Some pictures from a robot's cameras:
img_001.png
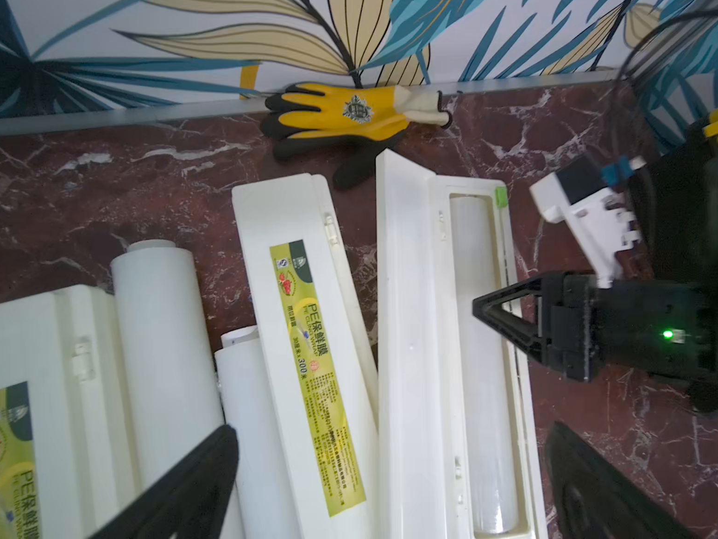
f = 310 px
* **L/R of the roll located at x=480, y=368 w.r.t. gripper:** right
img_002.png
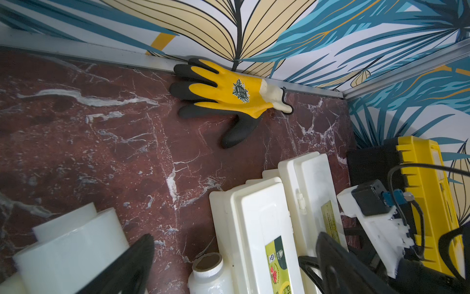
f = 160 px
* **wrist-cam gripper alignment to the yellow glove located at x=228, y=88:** 10 mm left, then 42 mm up
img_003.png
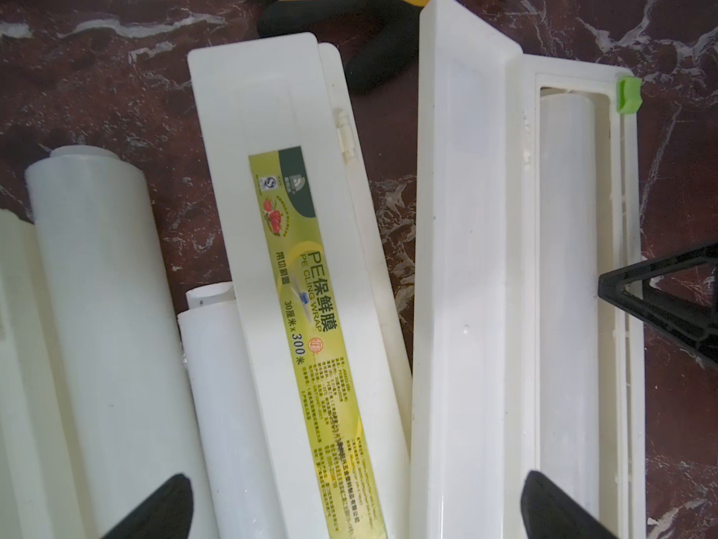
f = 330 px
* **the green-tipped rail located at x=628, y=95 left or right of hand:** right
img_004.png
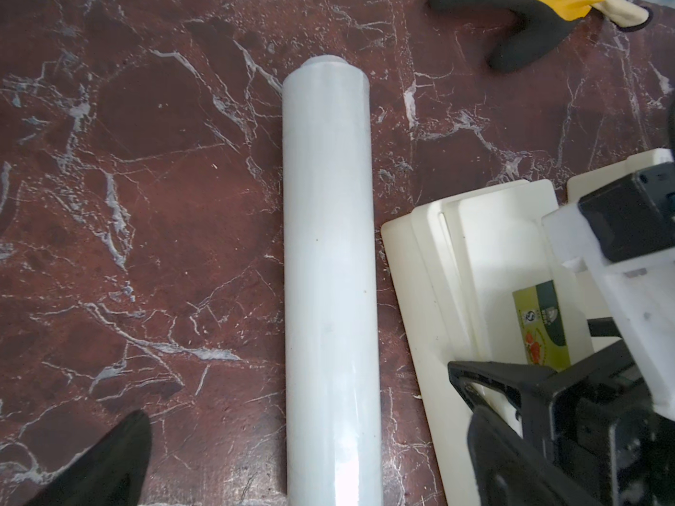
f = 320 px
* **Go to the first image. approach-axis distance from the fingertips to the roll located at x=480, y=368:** 167 mm
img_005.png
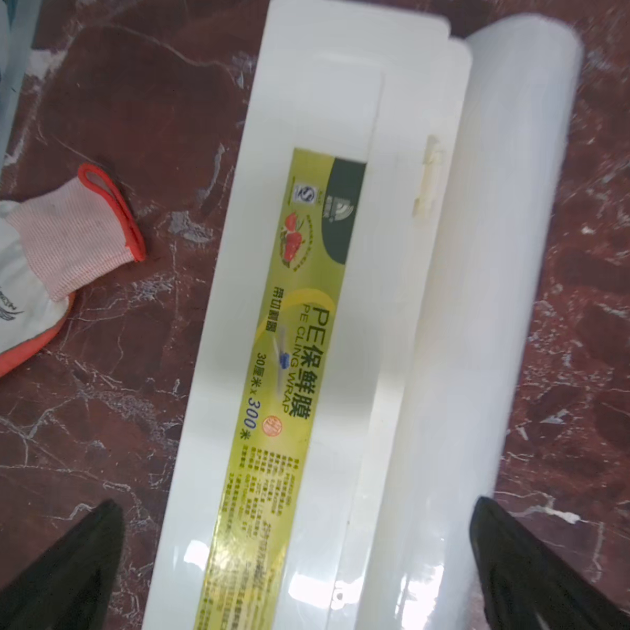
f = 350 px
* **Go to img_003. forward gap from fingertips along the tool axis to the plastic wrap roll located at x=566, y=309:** 137 mm
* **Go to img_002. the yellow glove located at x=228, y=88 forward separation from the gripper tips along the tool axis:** 239 mm
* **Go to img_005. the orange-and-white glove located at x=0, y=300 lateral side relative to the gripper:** left
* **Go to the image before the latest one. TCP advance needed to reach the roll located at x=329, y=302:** 106 mm
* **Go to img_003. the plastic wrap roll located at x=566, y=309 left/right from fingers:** 144 mm right
